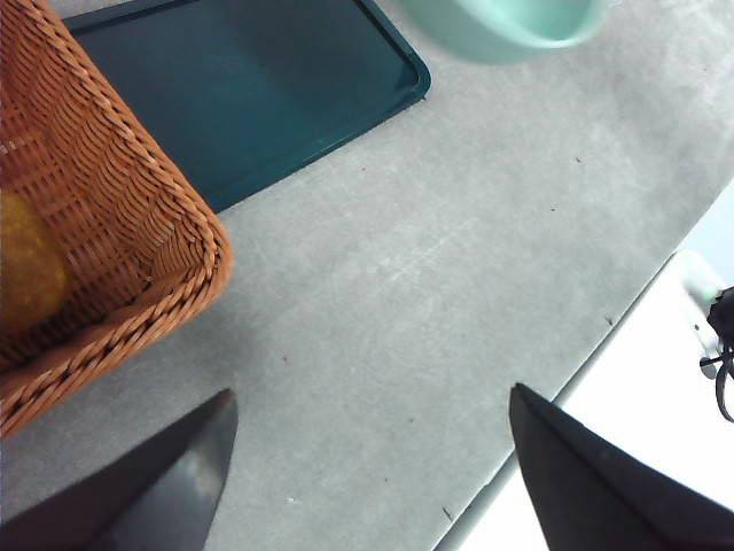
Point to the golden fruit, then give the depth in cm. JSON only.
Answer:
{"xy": [26, 273], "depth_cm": 24.2}

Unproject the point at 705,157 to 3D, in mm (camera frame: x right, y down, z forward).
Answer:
(371, -133, 589)

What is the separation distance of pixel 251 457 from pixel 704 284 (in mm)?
448

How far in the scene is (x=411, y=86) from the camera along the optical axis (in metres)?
0.447

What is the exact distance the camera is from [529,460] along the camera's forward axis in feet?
0.354

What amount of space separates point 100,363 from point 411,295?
0.684 ft

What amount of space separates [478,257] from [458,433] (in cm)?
13.8

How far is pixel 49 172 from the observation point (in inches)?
11.99

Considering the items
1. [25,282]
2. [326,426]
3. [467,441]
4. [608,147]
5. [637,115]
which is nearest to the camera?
[25,282]

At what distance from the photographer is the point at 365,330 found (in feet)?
1.161

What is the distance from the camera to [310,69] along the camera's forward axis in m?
0.413

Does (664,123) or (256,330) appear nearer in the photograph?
(256,330)

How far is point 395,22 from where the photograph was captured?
1.556 feet

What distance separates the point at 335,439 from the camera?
0.320 m

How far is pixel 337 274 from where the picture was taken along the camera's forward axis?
0.361 metres

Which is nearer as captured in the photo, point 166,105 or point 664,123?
point 166,105

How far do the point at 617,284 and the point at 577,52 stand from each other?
0.893 feet

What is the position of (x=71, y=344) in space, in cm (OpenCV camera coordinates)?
(-14.8, 3.3, 25.6)
